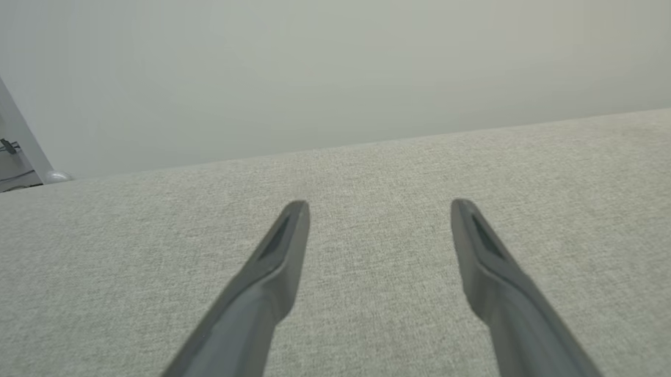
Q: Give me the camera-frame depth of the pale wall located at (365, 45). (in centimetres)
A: 48.0 centimetres
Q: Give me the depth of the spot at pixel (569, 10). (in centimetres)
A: 46.3 centimetres
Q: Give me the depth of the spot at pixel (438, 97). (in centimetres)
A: 52.8 centimetres
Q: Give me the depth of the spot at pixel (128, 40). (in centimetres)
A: 46.6 centimetres
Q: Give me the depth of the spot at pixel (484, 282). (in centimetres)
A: 7.5 centimetres
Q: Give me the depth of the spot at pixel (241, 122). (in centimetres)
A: 53.7 centimetres
